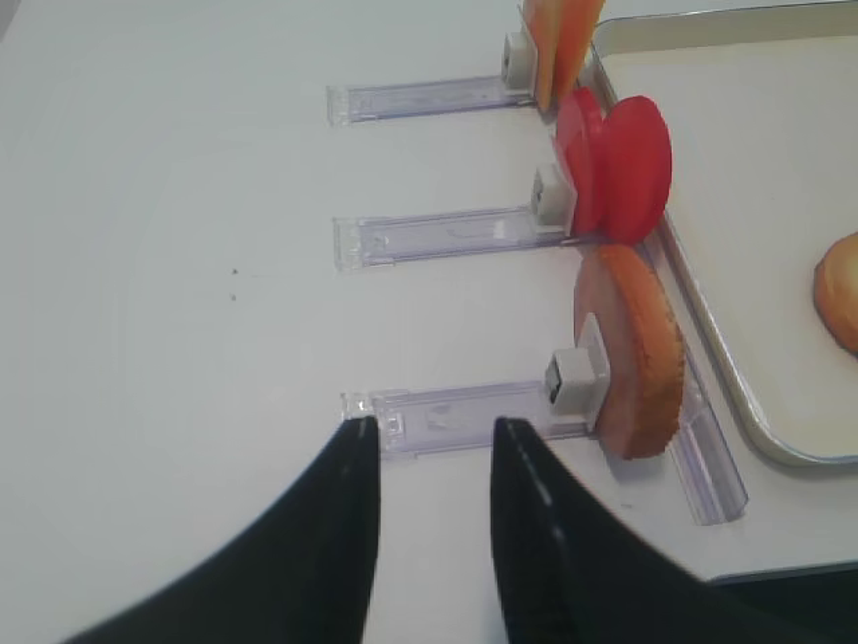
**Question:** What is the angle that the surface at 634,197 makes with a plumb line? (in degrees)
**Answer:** 22 degrees

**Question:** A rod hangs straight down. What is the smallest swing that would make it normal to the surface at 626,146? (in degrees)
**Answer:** 45 degrees

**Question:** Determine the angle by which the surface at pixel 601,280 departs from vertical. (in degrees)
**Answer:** 2 degrees

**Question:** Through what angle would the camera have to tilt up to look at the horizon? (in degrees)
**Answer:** 56 degrees

